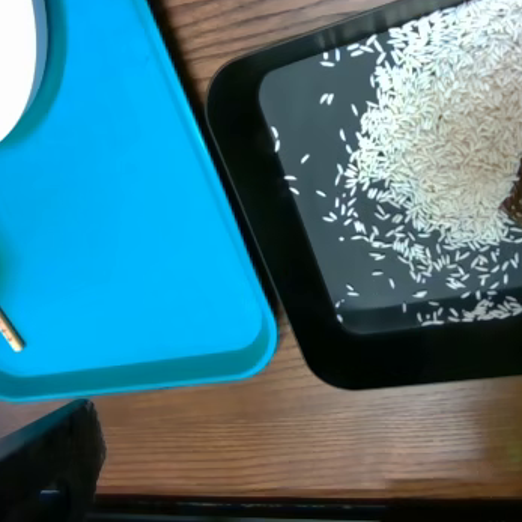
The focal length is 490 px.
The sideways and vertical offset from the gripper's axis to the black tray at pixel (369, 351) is 0.8 inches right and 4.4 inches down.
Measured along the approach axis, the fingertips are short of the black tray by 7.0 inches.
